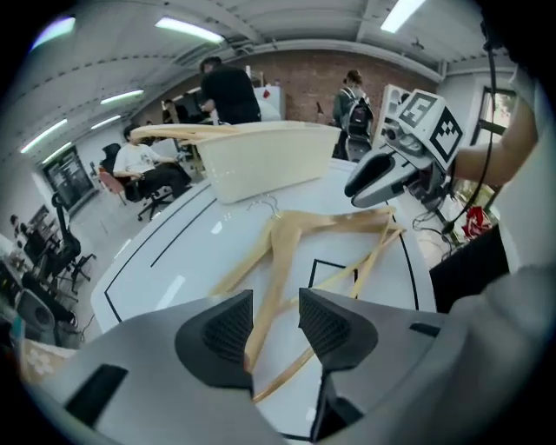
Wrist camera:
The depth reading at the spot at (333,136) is 0.285 m.
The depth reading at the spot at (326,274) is 0.177 m.
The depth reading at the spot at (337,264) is 0.186 m.
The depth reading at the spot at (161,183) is 1.200 m.
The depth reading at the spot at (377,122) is 2.103 m.
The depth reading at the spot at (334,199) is 0.312 m.
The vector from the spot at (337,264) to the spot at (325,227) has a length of 0.071 m.
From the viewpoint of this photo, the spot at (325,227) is 0.229 m away.
